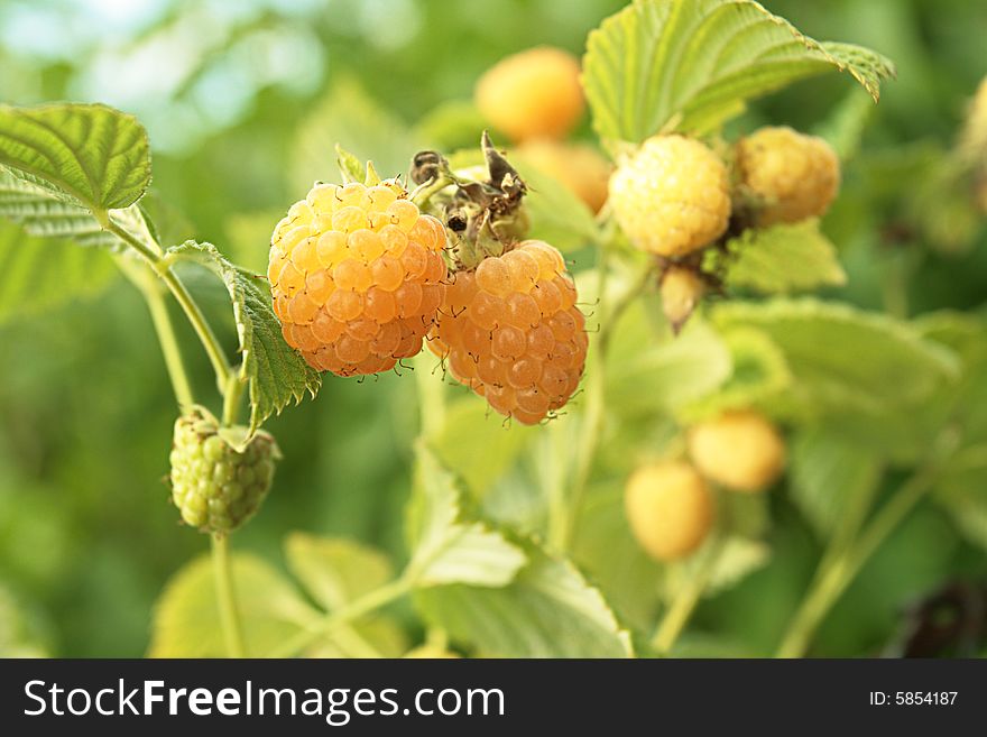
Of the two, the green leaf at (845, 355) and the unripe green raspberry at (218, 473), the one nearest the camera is the unripe green raspberry.
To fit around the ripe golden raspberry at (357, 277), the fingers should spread 1.9 cm.
